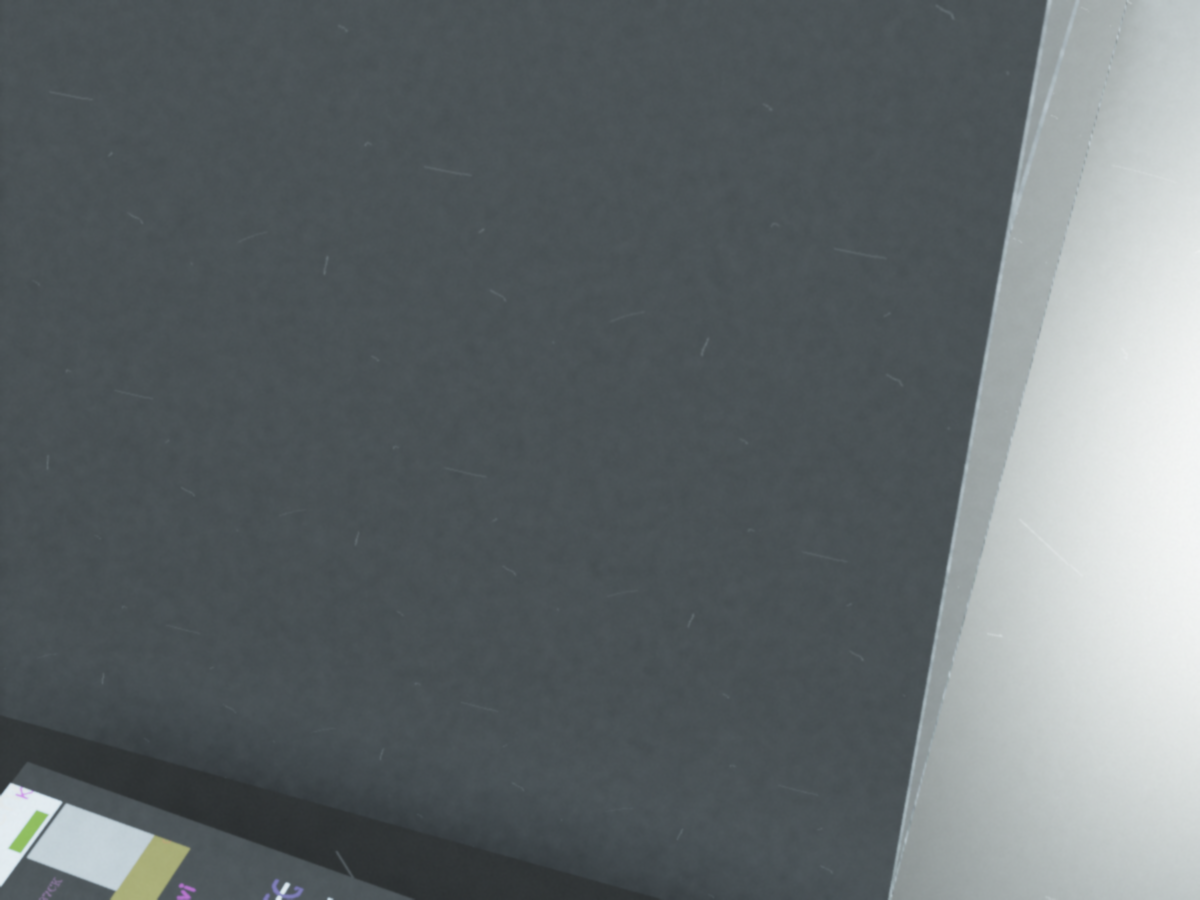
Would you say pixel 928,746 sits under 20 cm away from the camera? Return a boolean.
False
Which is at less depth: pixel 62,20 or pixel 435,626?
Pixel 62,20
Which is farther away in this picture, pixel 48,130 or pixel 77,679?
Pixel 77,679
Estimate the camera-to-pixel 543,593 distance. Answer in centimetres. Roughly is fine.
35 cm
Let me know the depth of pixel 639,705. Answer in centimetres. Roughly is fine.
37 cm
